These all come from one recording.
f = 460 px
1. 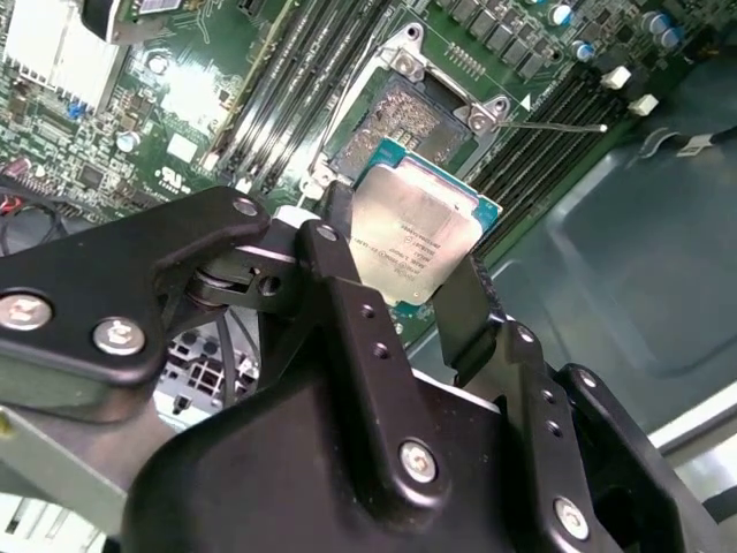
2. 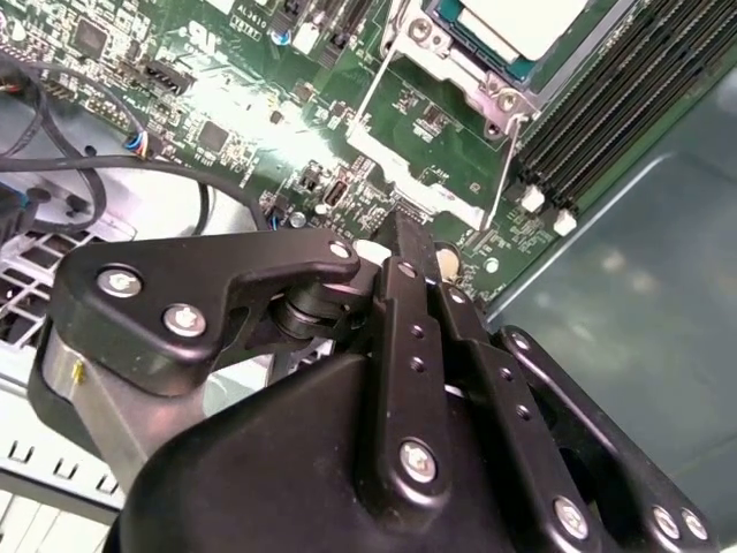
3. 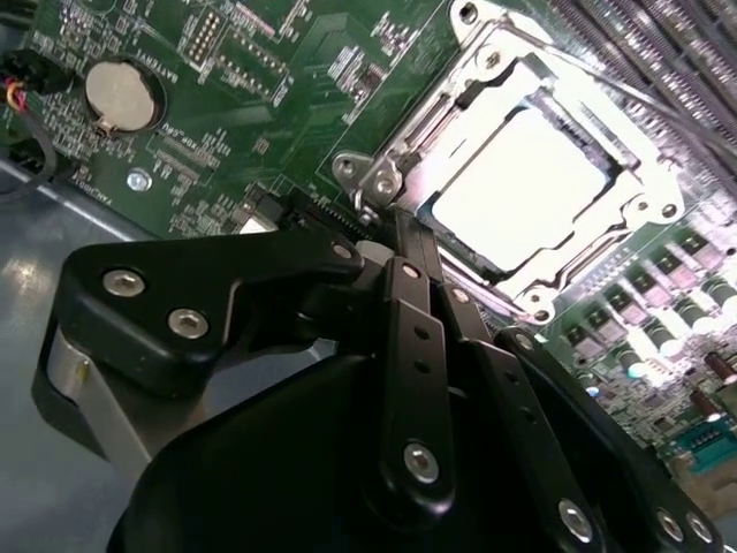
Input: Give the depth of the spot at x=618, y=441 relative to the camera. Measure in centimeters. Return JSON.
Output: {"answer_cm": 9.7}
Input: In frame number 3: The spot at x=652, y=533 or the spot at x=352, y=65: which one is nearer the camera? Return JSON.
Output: {"answer": "spot at x=652, y=533"}
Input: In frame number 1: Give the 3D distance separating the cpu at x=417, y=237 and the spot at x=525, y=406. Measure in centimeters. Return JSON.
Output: {"answer_cm": 7.4}
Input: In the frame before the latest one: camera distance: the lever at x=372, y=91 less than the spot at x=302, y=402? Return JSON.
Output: {"answer": false}
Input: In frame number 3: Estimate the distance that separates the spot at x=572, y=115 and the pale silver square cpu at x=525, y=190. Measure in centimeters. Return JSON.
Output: {"answer_cm": 2.5}
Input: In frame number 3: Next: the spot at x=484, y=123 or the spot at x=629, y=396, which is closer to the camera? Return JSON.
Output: {"answer": "spot at x=484, y=123"}
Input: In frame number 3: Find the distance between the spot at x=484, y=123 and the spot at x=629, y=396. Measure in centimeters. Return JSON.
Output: {"answer_cm": 14.4}
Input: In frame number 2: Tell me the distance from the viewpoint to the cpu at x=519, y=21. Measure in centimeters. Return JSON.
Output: {"answer_cm": 17.2}
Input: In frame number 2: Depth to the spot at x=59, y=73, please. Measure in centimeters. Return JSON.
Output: {"answer_cm": 19.2}
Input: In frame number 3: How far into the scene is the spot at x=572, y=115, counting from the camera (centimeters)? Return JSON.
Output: {"answer_cm": 13.5}
